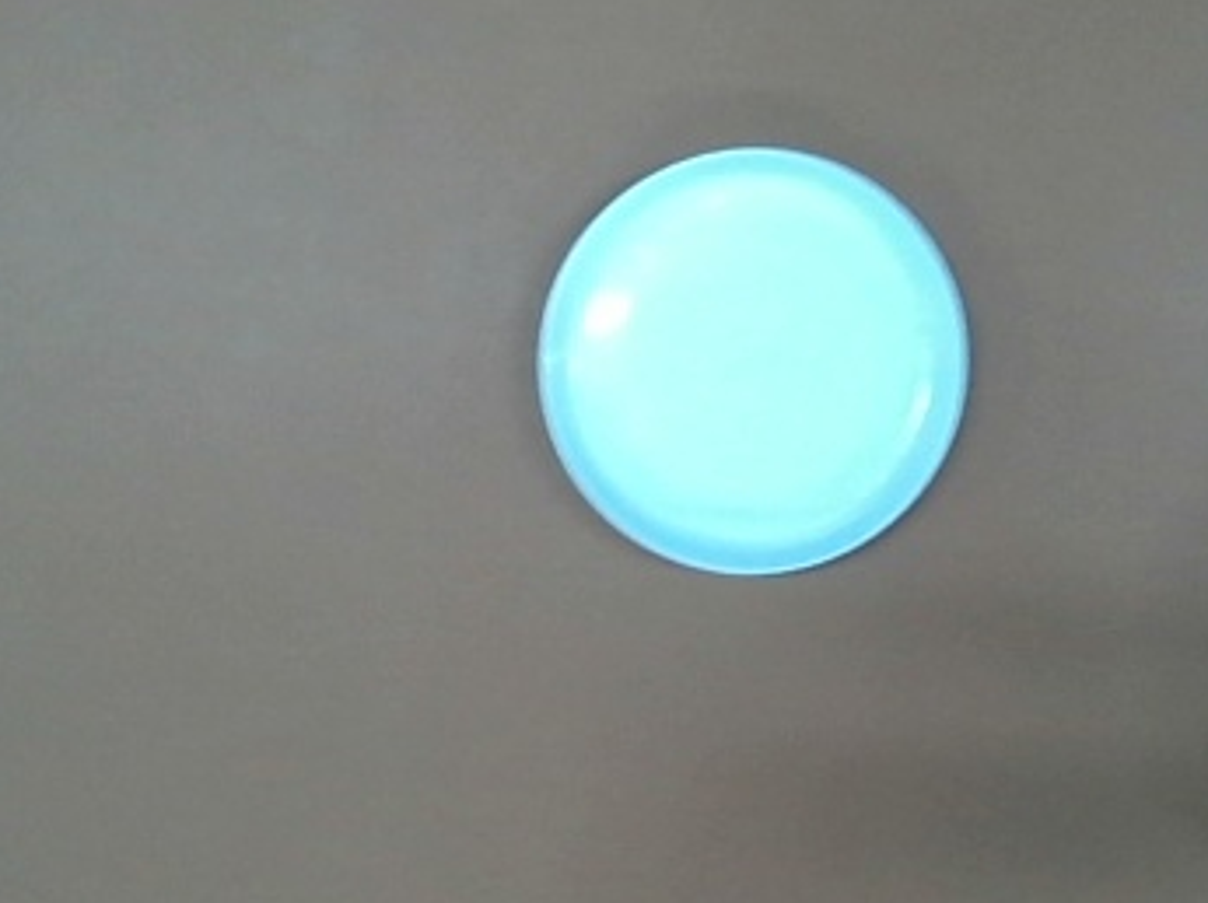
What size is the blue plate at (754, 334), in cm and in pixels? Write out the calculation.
Actual size ~ 18.9 cm
Edge pixels: (540, 360), (968, 360)
Size in pixels = 968 - 540 = 428 px
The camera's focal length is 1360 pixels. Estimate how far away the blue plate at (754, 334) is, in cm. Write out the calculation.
Depth = focal length * actual size / size in pixels = 1360 * 18.9 / 428 = 60.1 cm
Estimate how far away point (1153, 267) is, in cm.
61.1
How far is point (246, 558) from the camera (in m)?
0.622
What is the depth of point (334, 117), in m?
0.603
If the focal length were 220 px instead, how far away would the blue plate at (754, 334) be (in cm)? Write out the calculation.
Depth = focal length * actual size / size in pixels = 220 * 18.9 / 428 = 9.7 cm
